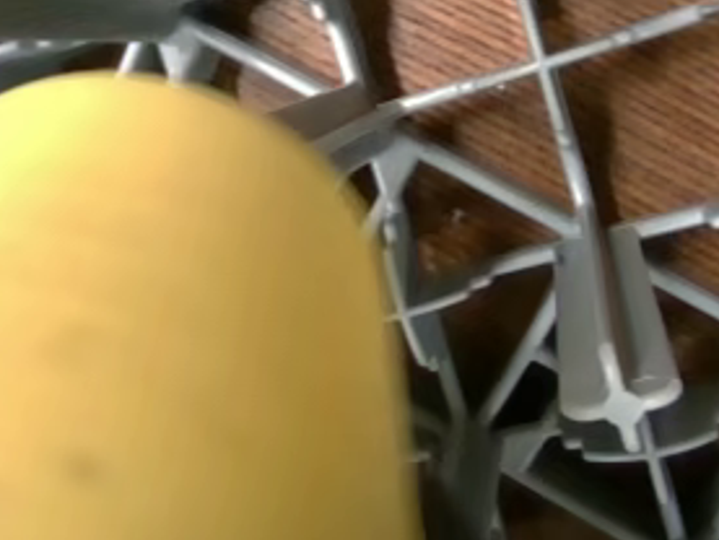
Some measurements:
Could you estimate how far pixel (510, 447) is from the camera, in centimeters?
The camera is 18.2 cm from pixel (510, 447).
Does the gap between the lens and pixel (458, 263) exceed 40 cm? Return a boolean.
false
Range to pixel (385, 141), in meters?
Looks like 0.169 m.
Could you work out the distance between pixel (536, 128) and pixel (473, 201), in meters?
It comes to 0.020 m.
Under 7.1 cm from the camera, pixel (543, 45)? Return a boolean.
false
